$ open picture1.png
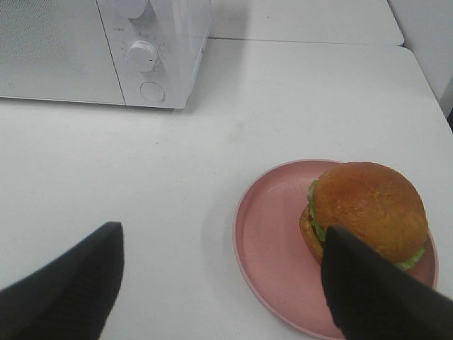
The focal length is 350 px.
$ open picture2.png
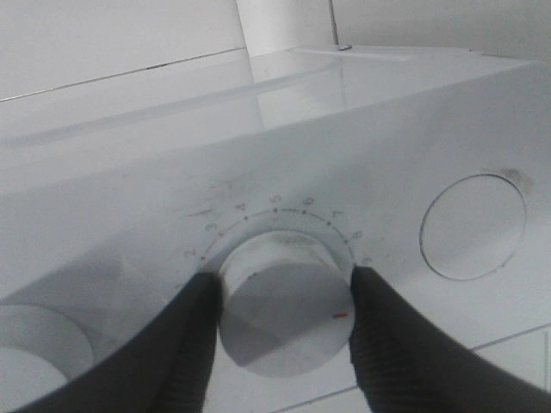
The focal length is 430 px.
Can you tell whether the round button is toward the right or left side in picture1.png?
Left.
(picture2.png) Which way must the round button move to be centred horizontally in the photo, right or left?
Left.
